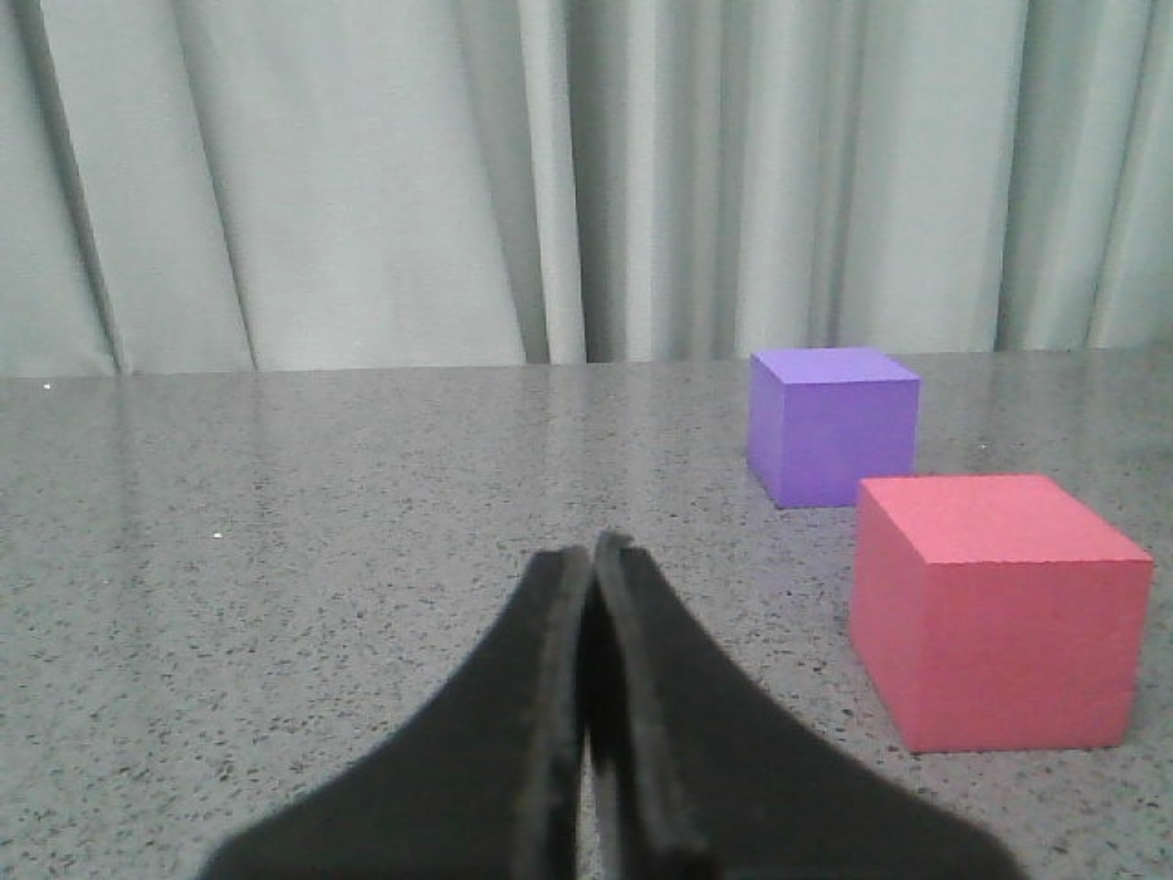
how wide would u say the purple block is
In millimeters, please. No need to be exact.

82 millimetres

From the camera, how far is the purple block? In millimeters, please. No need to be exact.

399 millimetres

